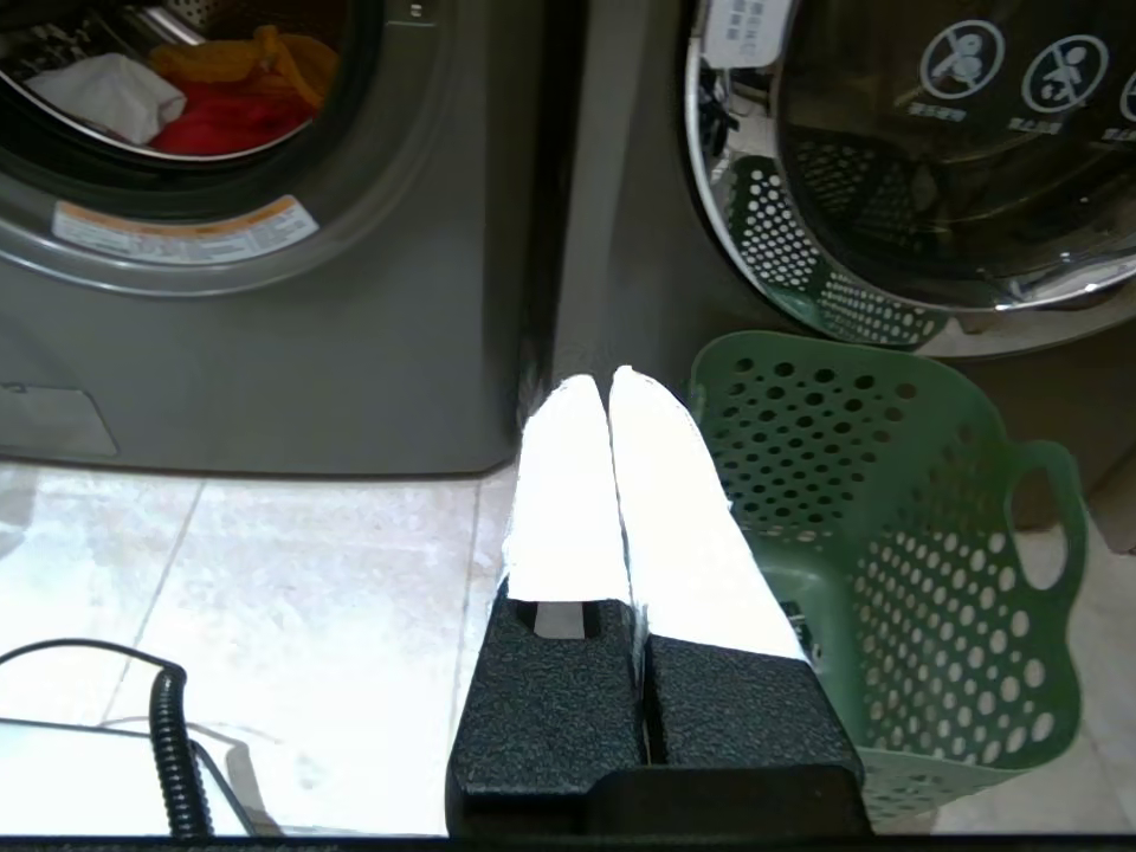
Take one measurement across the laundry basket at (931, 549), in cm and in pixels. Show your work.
Physical span ≈ 37.1 cm
Endpoints: (839, 345), (1031, 768)
Apparent span = √((1031 − 839)² + (768 − 345)²) = 465 px
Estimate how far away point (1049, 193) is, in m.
0.608
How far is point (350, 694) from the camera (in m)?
0.761
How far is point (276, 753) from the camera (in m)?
0.717
